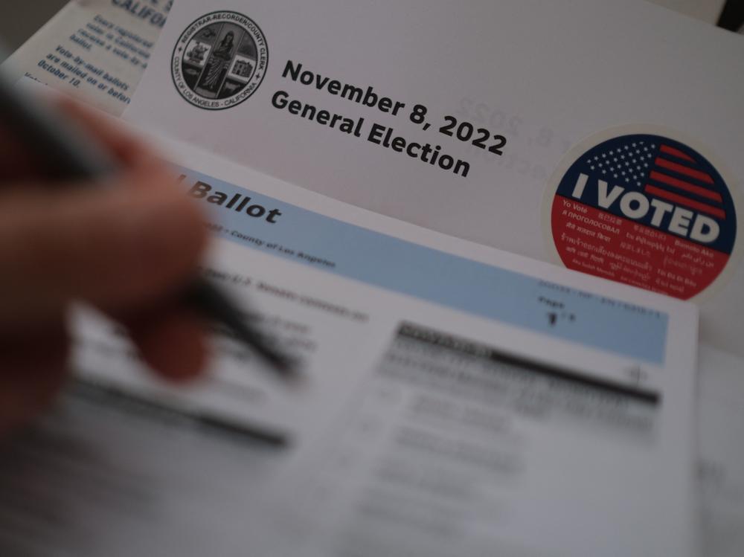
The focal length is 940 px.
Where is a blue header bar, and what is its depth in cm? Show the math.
Location: (431, 273)
Edge pixels: (186, 184), (662, 343)
Size in the image = √((662 - 186)² + (343 - 184)²) = 502 px
Actual size ≈ 11.9 cm
Depth = focal length · actual size / size in the image = 940 · 11.9 / 502 = 22.3 cm
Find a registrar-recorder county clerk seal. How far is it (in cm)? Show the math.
Location: (219, 60)
Edge pixels: (186, 100), (253, 21)
Size in the image = √((253 - 186)² + (100 - 21)²) = 104 px
Actual size ≈ 2.7 cm
Depth = focal length · actual size / size in the image = 940 · 2.7 / 104 = 24.4 cm
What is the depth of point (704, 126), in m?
0.243
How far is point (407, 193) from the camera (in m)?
0.243
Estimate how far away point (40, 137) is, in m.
0.159
